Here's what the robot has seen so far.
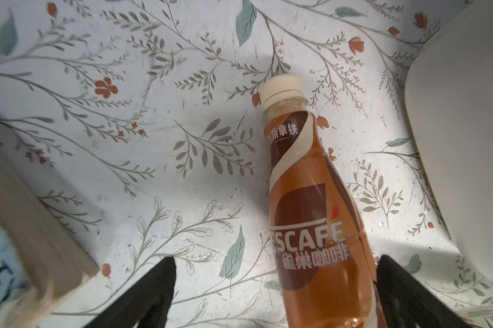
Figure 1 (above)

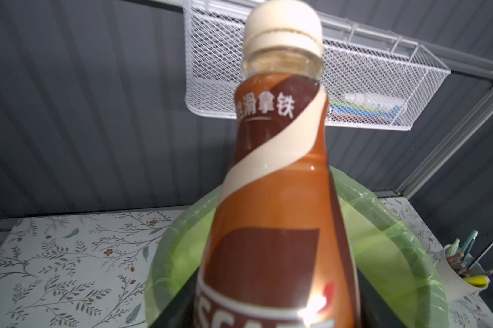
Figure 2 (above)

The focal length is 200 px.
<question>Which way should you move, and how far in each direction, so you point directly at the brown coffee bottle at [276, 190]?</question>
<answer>right by 0.1 centimetres and up by 4.8 centimetres</answer>
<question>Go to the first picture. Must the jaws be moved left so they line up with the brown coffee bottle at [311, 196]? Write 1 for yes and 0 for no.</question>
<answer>0</answer>
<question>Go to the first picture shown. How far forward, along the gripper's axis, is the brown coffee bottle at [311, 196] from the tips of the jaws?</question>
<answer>3.4 centimetres</answer>
